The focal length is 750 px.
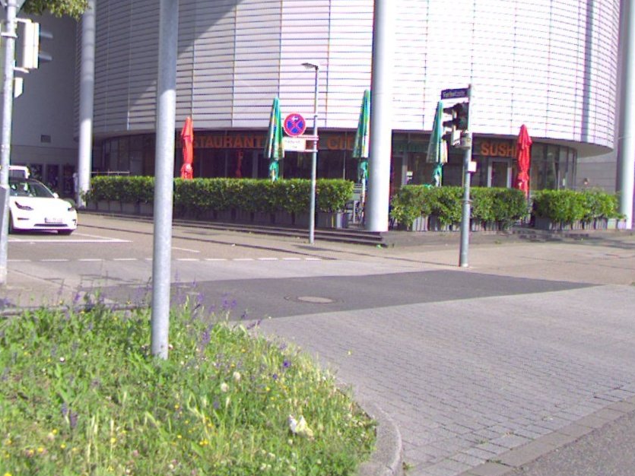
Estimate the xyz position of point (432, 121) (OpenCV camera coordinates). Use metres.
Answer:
(4.26, -4.34, 30.56)

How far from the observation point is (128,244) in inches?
663

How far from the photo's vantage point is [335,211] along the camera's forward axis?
87.0ft

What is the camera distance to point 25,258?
38.9ft

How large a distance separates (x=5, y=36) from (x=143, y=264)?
4.83 meters

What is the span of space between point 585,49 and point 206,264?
2591 cm

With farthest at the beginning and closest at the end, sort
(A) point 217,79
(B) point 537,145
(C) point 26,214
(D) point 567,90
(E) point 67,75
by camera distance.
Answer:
(E) point 67,75 > (B) point 537,145 > (D) point 567,90 > (A) point 217,79 > (C) point 26,214

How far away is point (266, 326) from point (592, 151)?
39.1 m

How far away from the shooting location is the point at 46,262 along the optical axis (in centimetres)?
1150

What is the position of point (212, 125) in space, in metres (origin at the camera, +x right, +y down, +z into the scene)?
(-4.29, -4.43, 30.81)

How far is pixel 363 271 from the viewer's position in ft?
46.6

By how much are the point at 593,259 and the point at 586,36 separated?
1842 centimetres

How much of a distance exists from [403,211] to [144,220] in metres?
9.87

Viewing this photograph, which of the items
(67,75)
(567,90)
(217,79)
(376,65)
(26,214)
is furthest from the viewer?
(67,75)

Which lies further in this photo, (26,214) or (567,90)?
(567,90)

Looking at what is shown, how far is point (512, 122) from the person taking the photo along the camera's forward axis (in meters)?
31.8

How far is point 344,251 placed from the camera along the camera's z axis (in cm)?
1843

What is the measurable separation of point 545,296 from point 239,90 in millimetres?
20284

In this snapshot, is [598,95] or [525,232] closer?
[525,232]

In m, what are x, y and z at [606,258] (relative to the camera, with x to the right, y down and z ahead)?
(6.44, 0.41, 19.34)

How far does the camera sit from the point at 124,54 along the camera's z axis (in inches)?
1304

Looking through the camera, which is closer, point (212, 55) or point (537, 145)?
point (212, 55)

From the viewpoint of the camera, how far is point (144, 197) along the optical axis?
2820cm
